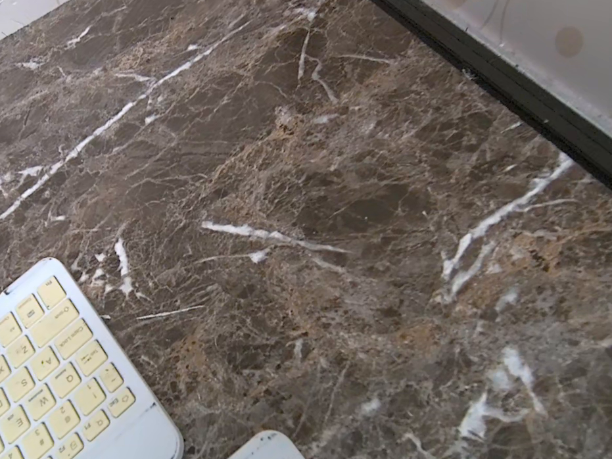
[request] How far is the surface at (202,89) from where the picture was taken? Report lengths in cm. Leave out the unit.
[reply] 32.7
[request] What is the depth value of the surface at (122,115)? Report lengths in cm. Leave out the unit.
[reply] 32.0
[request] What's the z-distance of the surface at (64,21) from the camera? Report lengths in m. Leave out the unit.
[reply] 0.393
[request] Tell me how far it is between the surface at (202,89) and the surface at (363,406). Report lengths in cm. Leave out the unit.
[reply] 23.1
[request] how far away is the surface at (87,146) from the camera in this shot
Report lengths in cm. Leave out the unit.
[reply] 30.4
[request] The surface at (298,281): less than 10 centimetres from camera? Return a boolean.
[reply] False
